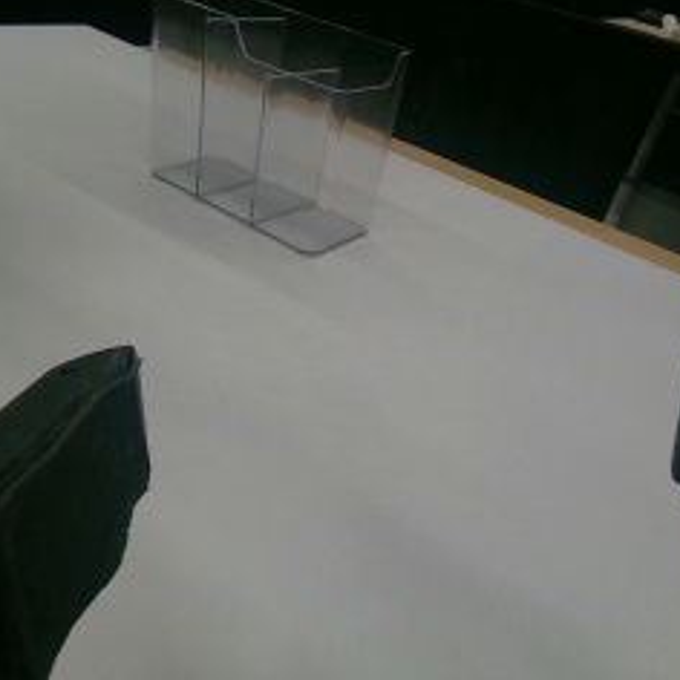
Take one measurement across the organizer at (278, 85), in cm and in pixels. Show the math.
Actual size: about 13.3 cm
Opposite edges: (153, 95), (383, 148)
Apparent size = sqrt((383 - 153)^2 + (148 - 95)^2) = 236 px
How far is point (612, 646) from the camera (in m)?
0.176
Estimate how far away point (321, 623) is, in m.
0.164
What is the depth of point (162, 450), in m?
0.201
